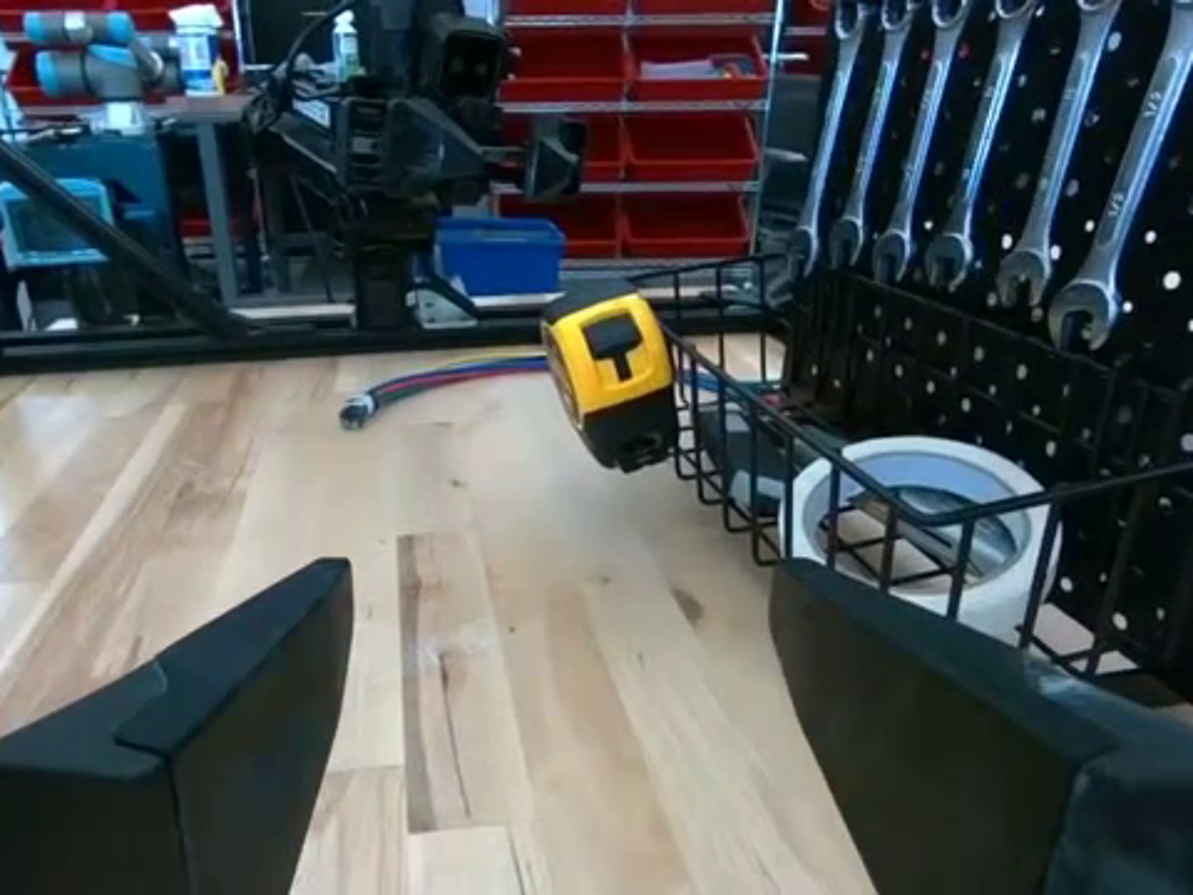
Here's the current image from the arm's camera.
<question>Which side of the tape measure, right or left as the camera sees it, would you poke so that it slides closer to the white tape roll?</question>
<answer>Left.</answer>
<question>To carry something from the white tape roll over to the tape measure, which direction in the camera image does the arm travel, right or left?</question>
<answer>Left.</answer>
